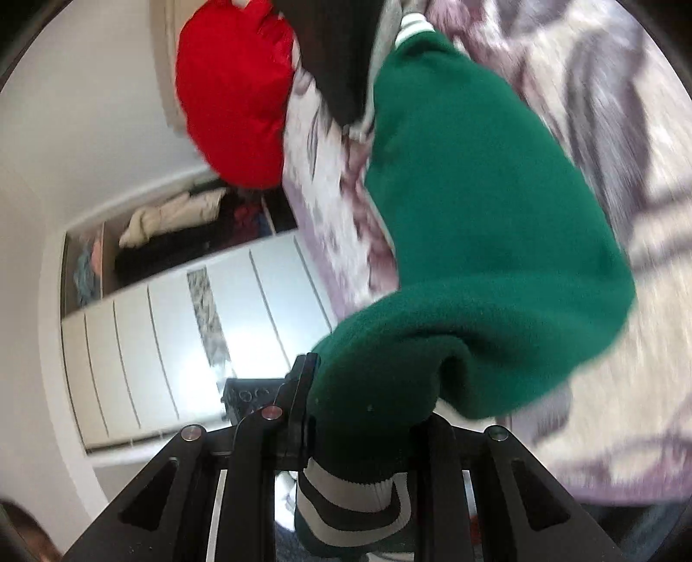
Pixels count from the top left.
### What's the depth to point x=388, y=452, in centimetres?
6.8 cm.

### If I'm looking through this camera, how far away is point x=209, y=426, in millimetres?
1226 mm.

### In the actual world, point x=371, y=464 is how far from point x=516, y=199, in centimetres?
10.8 cm.

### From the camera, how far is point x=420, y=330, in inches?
2.6 in.

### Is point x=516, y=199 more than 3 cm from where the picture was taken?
Yes.

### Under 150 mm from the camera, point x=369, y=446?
Yes.

